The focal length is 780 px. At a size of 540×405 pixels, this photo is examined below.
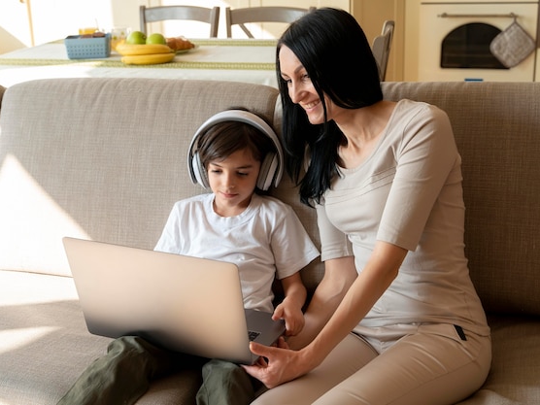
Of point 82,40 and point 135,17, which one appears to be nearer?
point 82,40

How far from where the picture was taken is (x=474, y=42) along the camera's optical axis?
4.62 metres

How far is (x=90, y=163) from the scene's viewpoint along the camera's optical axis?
6.73ft

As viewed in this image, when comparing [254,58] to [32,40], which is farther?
[32,40]

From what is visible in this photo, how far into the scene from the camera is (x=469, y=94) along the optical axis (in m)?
1.76

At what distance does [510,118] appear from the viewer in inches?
67.8

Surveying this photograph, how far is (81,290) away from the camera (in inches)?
64.2

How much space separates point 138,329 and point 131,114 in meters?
0.66

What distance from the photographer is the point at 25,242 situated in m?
2.12

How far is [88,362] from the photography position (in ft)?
5.45

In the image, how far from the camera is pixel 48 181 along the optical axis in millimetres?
2093

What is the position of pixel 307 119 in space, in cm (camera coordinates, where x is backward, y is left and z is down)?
(-172, -8, -18)

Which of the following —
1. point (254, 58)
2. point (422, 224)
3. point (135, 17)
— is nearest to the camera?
point (422, 224)

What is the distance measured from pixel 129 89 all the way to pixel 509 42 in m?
3.07

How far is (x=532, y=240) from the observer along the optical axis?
171 cm

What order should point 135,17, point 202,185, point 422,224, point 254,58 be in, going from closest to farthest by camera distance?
point 422,224 → point 202,185 → point 254,58 → point 135,17

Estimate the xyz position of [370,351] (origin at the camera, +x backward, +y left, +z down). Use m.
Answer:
(-1.62, -0.21, 0.31)

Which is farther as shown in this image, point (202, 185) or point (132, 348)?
point (202, 185)

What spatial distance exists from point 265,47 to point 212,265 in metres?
2.20

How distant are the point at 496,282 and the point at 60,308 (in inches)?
41.7

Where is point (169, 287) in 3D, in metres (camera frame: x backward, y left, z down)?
(-1.49, 0.19, 0.16)

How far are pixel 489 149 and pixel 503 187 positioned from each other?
0.09 meters

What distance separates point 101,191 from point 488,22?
3218 mm
